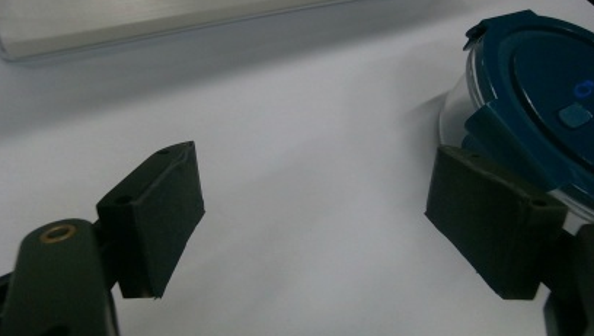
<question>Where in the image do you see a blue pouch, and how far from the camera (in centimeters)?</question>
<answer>not in the image</answer>
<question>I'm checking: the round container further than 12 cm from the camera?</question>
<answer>yes</answer>
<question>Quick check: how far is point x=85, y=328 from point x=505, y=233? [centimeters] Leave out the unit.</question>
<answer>9</answer>
